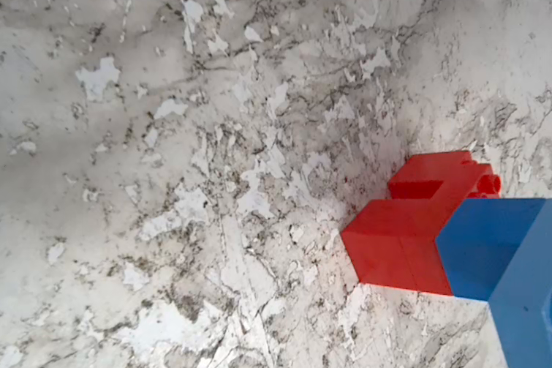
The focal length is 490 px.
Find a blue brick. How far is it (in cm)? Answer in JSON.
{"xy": [486, 229], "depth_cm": 20.6}
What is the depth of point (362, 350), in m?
0.273
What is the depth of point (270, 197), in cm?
22.5
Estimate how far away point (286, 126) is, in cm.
23.1
